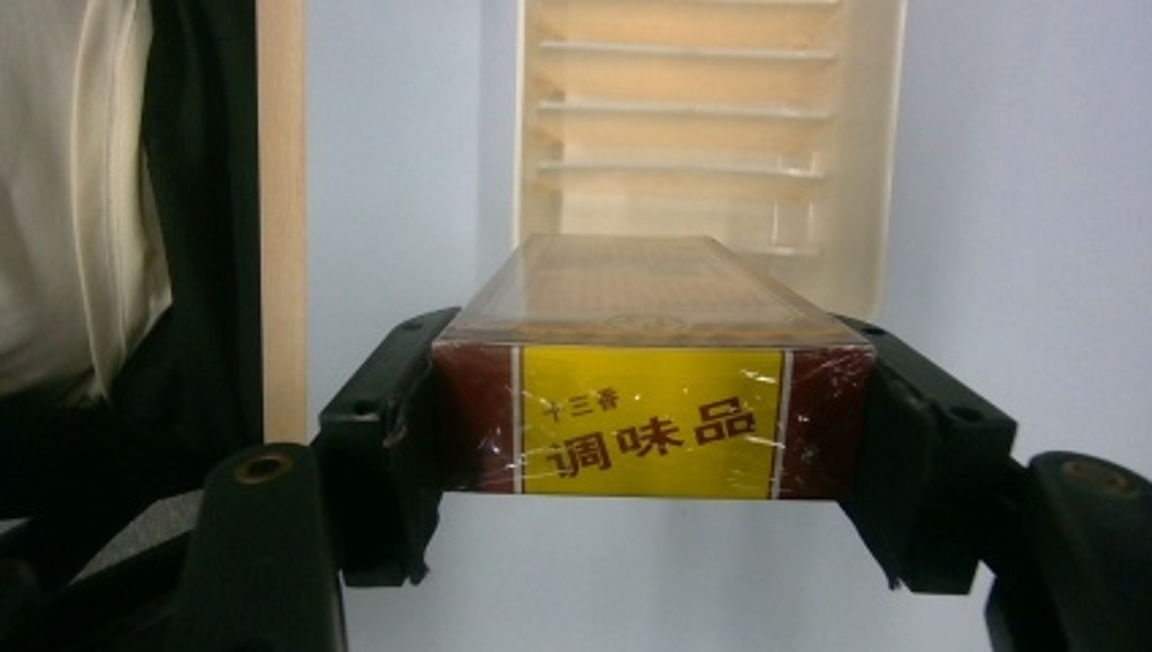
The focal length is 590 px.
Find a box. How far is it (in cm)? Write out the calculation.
Pixel: (650, 376)
Opposite edges: (435, 361), (867, 371)
Size in pixels = √((867 − 435)² + (371 − 361)²) = 432 px
Actual size ≈ 5.8 cm
Distance from the camera = focal length × actual size / size in pixels = 590 × 5.8 / 432 = 7.9 cm
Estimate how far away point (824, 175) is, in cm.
25.0
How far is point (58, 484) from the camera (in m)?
0.392
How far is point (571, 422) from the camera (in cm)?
8.1
